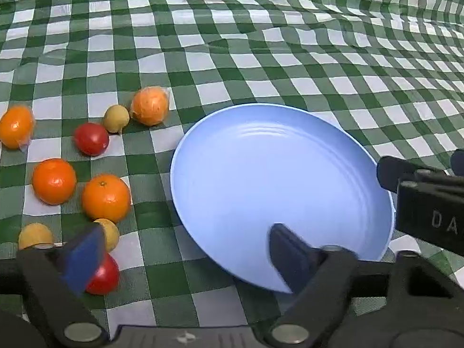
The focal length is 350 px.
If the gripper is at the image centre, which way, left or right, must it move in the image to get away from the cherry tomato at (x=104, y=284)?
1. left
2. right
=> 2
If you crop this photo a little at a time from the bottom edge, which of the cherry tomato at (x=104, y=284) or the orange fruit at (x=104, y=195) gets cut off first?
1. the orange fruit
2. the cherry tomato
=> 2
